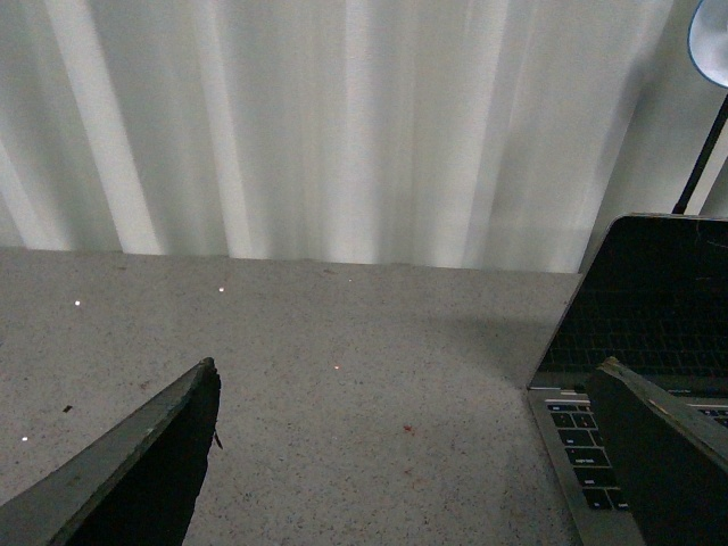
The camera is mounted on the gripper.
Find the distance between the spot at pixel (x=336, y=346) and the camera. No need to be exact. Spell it out.
=> four hundred eighty-six millimetres
What distance separates the spot at pixel (x=241, y=198) from the camera? No need to be exact. Spell it out.
=> five hundred seventy-eight millimetres
At what distance from the camera does the spot at pixel (x=388, y=415) appear? No need to be exact. Spell it out.
=> four hundred eight millimetres
Along the viewing direction, how far away is the spot at pixel (x=374, y=287)? No need to be exact. Spell it out.
=> five hundred ninety millimetres
How long would a straight line from the spot at pixel (x=241, y=198) to the spot at pixel (x=447, y=512) be? No need to be exact. Spell it out.
=> four hundred twenty-eight millimetres
Check: the spot at pixel (x=504, y=238) nearer than 1400 millimetres to camera? True or false?
=> true
Work out how far the spot at pixel (x=447, y=512) is from the camera's viewpoint. No need to be exact. Spell it out.
=> three hundred thirty-one millimetres
How much distance lies between the spot at pixel (x=388, y=415) and the spot at pixel (x=336, y=346), point to point? No need to be exact. Spell it out.
=> one hundred seven millimetres
